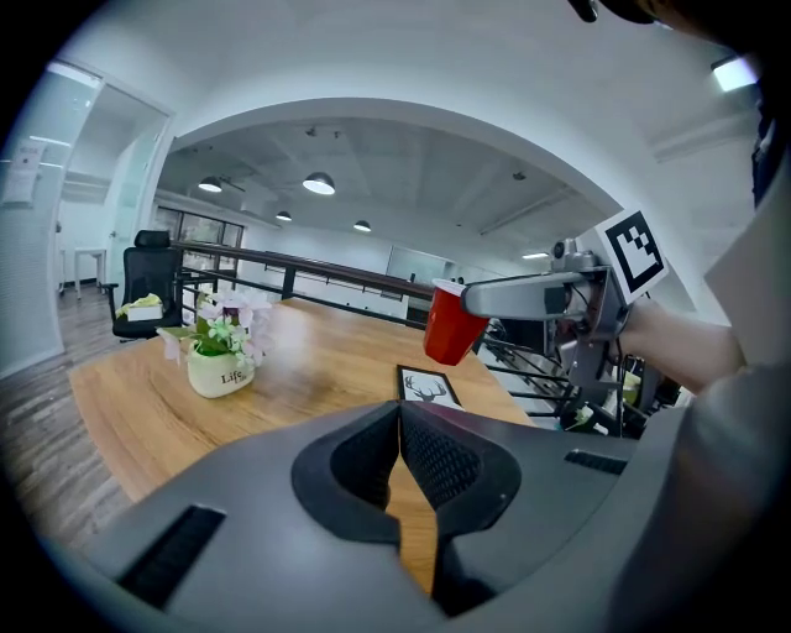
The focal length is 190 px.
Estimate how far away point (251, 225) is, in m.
5.040
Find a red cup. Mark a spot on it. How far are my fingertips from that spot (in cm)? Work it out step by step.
Where the fingertips would meet: at (409, 398), depth ~ 11.0 cm
Red cup: at (454, 325), depth ~ 16.5 cm
Forward = object depth - fingertip depth = 16.5 - 11.0 = 5.5 cm
Right of the fingertips ~ 4.4 cm
Down from the fingertips ~ -4.2 cm
Total distance = sqrt(forward**2 + right**2 + down**2) = sqrt(5.5**2 + 4.4**2 + (-4.2)**2) = 8.2 cm
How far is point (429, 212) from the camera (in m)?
5.175
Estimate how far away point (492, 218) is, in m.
4.544
